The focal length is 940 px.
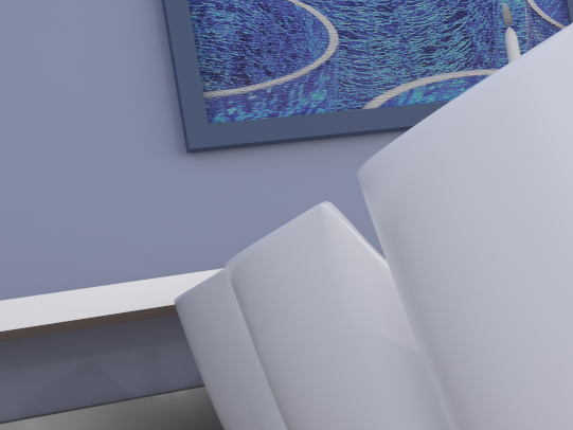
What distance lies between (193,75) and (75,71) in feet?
0.99

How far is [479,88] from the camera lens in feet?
1.55

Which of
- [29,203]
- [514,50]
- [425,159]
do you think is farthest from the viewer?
[29,203]

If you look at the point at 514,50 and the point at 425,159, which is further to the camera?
the point at 514,50

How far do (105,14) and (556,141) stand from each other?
7.42 ft

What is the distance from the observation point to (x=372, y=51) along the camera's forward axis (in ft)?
8.67

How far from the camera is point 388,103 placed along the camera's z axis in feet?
8.62

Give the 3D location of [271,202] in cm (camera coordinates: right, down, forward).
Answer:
(-4, -3, 258)

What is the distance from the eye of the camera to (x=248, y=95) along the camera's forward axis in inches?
100

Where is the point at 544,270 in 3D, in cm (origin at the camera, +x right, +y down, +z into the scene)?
(13, 3, 46)

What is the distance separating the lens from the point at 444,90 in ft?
8.78

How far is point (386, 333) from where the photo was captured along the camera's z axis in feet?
3.02

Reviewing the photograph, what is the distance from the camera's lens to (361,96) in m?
2.61

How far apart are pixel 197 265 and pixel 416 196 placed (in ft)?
6.52

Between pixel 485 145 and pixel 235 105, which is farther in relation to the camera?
pixel 235 105

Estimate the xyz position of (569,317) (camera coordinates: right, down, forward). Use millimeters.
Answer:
(141, 51, 456)

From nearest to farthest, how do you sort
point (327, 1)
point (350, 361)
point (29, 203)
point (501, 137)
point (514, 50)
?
point (501, 137) < point (350, 361) < point (514, 50) < point (29, 203) < point (327, 1)

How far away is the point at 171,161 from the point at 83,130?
23 cm

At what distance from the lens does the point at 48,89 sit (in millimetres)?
2496

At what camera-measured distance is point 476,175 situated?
0.49 meters

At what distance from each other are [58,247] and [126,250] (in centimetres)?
17

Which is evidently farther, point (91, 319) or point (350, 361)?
point (91, 319)

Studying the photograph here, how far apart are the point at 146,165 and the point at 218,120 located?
224mm
